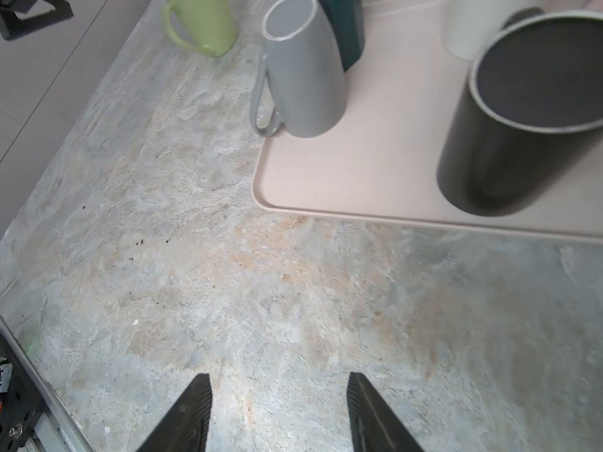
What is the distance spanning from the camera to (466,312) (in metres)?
0.22

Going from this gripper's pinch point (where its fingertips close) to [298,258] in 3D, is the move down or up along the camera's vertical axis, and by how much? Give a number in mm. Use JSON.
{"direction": "up", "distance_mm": 22}

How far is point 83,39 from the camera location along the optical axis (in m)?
0.56

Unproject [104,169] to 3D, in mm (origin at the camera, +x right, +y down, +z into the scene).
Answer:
(-363, -96, 439)

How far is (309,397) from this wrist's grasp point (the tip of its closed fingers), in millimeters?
160

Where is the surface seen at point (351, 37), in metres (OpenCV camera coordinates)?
(0.055, -0.201, 0.309)

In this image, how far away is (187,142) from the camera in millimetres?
397

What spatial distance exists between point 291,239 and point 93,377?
305 millimetres

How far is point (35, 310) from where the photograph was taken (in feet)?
1.21

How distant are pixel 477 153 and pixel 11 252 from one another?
738 millimetres

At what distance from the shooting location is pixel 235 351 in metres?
0.26

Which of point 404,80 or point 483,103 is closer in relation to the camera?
point 483,103

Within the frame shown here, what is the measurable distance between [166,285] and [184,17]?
1.213ft

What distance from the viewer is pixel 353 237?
0.27m

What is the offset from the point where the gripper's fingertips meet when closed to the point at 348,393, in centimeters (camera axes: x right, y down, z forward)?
(2.5, 0.3, 0.1)

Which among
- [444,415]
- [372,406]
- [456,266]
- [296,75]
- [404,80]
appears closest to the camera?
[372,406]

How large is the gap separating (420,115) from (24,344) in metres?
0.63

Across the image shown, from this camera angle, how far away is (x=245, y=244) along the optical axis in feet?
0.98

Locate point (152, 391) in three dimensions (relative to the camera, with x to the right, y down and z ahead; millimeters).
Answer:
(-170, 176, 264)

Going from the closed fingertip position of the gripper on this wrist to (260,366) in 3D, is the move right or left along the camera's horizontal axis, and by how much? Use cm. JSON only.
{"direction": "left", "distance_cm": 3.4}

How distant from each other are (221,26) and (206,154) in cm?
20.5

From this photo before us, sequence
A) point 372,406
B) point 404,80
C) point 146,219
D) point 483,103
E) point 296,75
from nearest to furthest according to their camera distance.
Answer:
point 372,406 → point 483,103 → point 296,75 → point 404,80 → point 146,219

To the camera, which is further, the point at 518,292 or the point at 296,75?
the point at 296,75

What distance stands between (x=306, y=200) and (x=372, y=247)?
0.09 metres

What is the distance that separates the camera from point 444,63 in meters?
0.31

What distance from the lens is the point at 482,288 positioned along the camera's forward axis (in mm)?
220

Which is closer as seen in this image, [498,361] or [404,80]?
[498,361]
